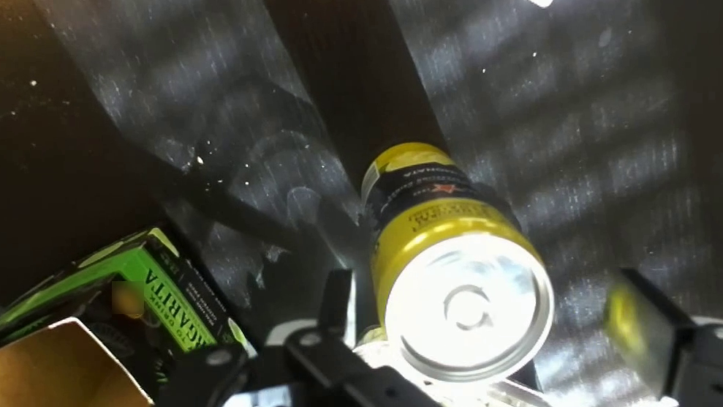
How far away from the viewer does pixel (310, 154) sit in cm? 30.2 cm.
How far away from the viewer does the yellow can at (457, 263) sit in cm? 16.6 cm.
How far away from the viewer does the carton at (159, 296) sit in cm? 26.5 cm.
How far away from the viewer does pixel (10, 6) sit in cm? 27.4 cm.
How far away from the viewer does pixel (361, 96) sit in cm? 29.3 cm.
